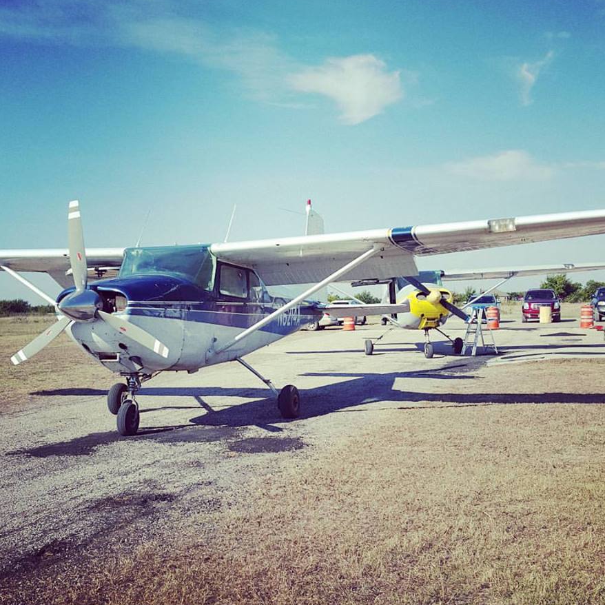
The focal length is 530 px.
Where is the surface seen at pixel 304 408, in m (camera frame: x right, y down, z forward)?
(0.03, 1.75, 8.79)

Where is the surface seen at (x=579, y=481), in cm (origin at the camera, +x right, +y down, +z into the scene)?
(236, 152, 450)

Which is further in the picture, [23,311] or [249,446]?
[23,311]

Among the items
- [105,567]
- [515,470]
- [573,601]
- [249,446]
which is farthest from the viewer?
[249,446]

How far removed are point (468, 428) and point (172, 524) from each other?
4041 millimetres

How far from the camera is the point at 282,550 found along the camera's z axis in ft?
11.2

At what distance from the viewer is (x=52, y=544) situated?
12.2ft

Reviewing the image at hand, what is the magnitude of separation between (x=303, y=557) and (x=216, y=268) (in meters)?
5.36

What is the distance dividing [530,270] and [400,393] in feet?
43.9

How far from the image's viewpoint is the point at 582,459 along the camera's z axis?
516 centimetres

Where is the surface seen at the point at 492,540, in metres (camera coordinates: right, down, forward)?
(1.23, 1.55, 3.44)

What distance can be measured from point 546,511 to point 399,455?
72.1 inches

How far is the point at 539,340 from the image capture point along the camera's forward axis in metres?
20.1

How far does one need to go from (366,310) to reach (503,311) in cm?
5006

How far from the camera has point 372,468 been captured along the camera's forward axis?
16.7ft

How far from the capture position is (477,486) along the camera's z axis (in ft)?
14.6

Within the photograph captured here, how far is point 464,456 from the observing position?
17.7 feet

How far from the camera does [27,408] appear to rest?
9303 millimetres

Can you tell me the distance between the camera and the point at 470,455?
5.43 metres

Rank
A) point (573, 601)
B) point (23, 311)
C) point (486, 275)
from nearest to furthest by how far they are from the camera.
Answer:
point (573, 601), point (486, 275), point (23, 311)

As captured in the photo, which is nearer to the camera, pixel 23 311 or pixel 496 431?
pixel 496 431

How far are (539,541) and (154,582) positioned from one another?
2406mm

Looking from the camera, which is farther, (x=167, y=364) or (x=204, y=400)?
(x=204, y=400)
